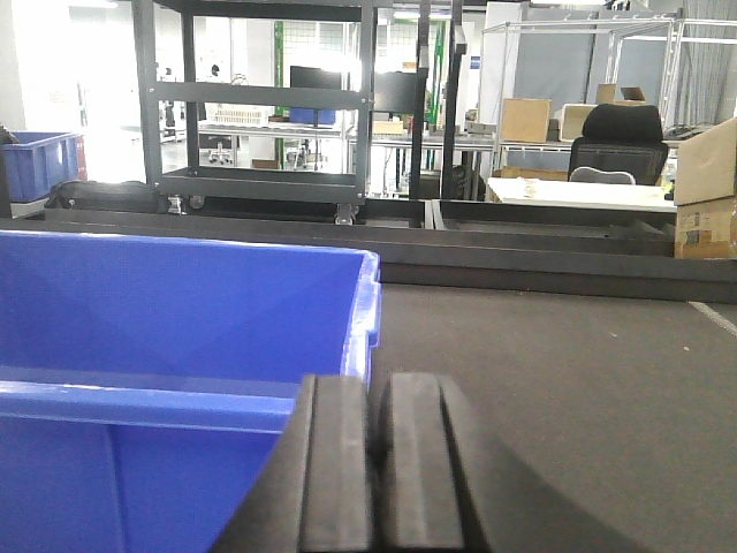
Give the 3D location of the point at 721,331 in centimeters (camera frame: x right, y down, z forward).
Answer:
(54.9, 11.3, 89.2)

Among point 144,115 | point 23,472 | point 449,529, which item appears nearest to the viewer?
point 449,529

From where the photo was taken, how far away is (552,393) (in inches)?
27.46

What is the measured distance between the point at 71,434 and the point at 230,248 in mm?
314

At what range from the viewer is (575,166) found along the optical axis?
3.076 m

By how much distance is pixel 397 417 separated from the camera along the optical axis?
96mm

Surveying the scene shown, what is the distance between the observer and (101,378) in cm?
67.6

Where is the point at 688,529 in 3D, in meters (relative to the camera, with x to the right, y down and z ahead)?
(0.269, 0.227, 0.481)

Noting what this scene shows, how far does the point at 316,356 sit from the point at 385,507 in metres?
0.599

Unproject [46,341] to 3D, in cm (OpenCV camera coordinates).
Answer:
(-37.7, 9.8, 68.0)

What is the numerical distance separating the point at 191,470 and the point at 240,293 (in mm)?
321

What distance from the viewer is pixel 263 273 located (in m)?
0.639

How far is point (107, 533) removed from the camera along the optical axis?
356 mm

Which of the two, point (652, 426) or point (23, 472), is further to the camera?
point (652, 426)

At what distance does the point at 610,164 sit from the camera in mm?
3133

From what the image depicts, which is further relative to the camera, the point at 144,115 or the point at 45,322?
the point at 144,115

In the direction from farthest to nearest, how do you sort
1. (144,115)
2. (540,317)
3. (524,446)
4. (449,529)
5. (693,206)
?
(144,115) → (693,206) → (540,317) → (524,446) → (449,529)

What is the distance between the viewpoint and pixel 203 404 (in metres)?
0.319

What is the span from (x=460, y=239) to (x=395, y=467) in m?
1.209

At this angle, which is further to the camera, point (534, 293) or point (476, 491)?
point (534, 293)

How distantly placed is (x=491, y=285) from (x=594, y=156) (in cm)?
236.7

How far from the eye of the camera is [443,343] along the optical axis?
0.824 meters

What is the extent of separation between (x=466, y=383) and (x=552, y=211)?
54.61 inches
